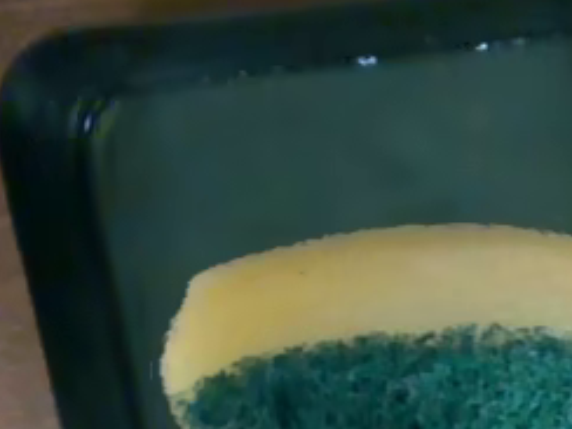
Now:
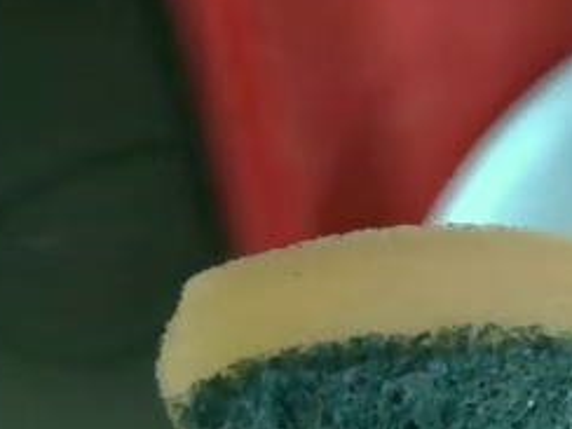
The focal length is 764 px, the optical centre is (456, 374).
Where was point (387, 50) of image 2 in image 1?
out of view
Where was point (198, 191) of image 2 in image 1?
out of view
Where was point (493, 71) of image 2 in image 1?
out of view
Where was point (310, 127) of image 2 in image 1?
out of view
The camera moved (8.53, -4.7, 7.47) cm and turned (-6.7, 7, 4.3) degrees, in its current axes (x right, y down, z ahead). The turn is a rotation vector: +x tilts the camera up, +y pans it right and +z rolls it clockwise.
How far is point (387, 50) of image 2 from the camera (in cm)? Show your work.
Match in image 1: out of view, so can't triangulate
Depth ≈ 16.2 cm
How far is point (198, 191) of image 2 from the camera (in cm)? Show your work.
Match in image 1: out of view, so can't triangulate
Depth ≈ 16.1 cm
